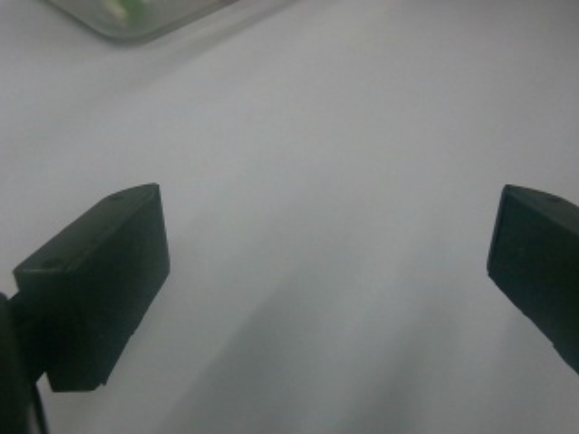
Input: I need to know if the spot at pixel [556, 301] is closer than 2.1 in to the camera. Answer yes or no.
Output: no
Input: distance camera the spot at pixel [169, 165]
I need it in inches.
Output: 6.6 in
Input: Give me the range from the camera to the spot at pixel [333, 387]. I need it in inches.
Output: 4.4 in
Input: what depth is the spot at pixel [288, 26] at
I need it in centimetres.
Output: 24.2 cm
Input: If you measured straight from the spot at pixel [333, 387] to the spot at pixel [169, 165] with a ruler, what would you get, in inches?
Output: 4.3 in
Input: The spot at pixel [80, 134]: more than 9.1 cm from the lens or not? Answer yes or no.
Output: yes
